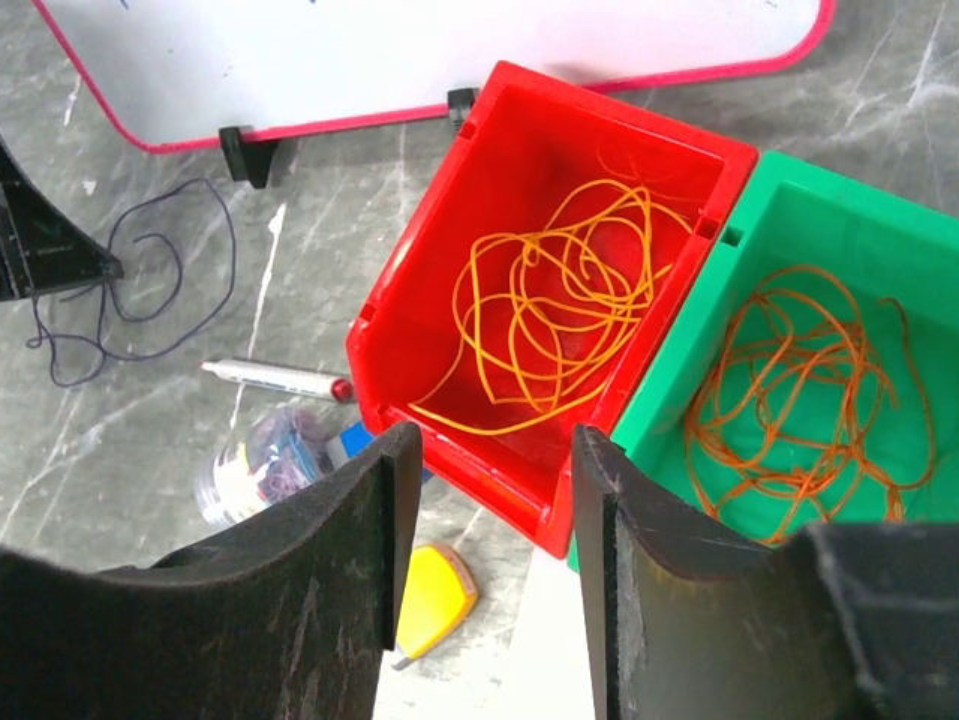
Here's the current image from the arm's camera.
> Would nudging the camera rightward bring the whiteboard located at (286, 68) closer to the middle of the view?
No
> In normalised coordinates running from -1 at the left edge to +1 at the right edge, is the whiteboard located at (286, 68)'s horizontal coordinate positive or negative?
Negative
